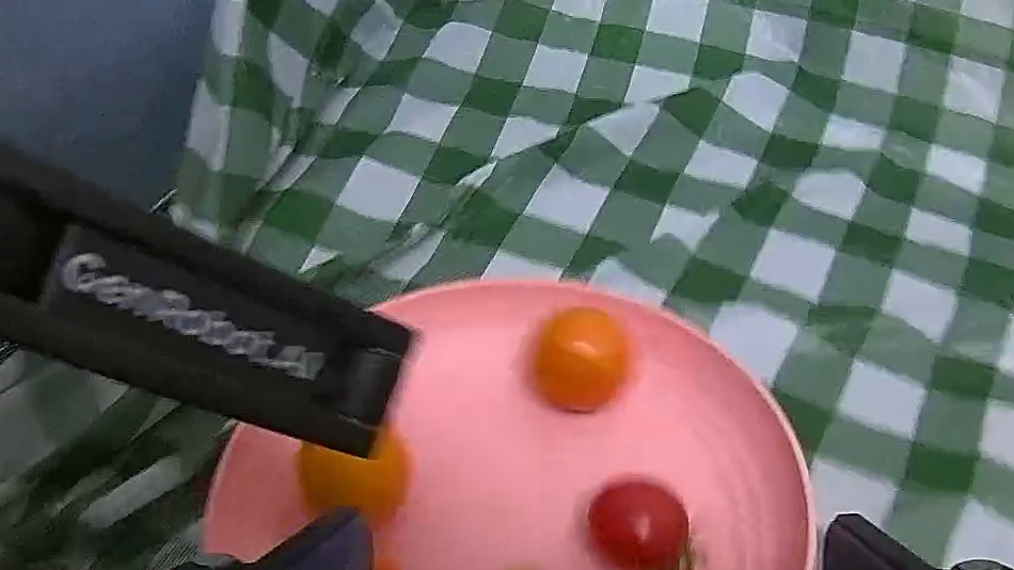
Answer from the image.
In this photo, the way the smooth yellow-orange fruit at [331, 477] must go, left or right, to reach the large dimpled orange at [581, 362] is right.
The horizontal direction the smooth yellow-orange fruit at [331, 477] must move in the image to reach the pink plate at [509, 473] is right.
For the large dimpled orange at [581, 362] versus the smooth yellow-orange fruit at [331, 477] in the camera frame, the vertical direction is up.
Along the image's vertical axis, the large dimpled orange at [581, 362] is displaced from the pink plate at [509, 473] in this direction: up.
